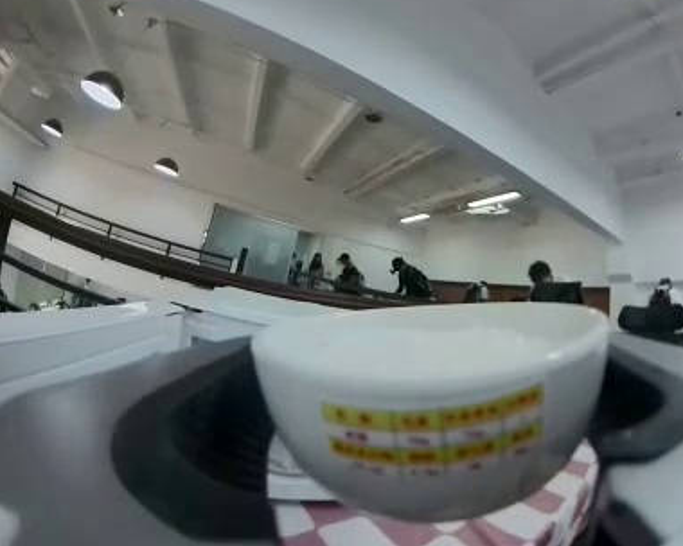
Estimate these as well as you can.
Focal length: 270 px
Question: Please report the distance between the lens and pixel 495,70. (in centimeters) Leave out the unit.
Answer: 163.8

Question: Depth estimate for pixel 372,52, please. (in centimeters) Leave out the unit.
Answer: 127.0

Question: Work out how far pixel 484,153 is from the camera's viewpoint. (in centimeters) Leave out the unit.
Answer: 169.1

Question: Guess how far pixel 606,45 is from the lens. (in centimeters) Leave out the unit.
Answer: 110.8

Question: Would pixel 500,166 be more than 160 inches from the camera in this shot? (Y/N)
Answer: N

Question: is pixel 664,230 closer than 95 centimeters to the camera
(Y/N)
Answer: N

